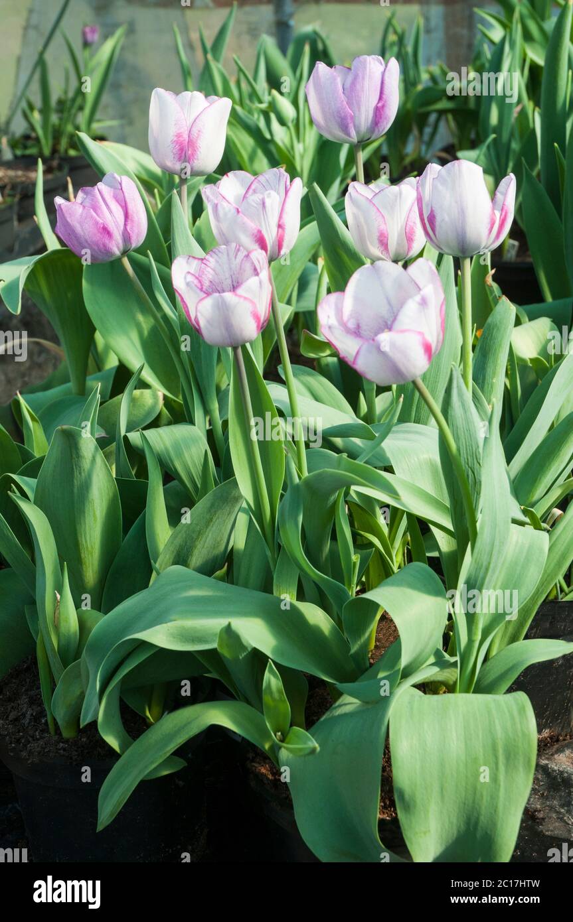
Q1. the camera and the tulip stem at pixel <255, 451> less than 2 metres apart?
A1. yes

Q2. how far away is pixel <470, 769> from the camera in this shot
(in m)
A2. 0.752

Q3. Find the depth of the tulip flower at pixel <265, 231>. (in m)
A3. 0.779

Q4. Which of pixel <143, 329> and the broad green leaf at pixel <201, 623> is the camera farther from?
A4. pixel <143, 329>

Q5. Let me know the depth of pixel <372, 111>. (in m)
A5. 0.924

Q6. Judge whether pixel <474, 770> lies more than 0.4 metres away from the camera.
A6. yes

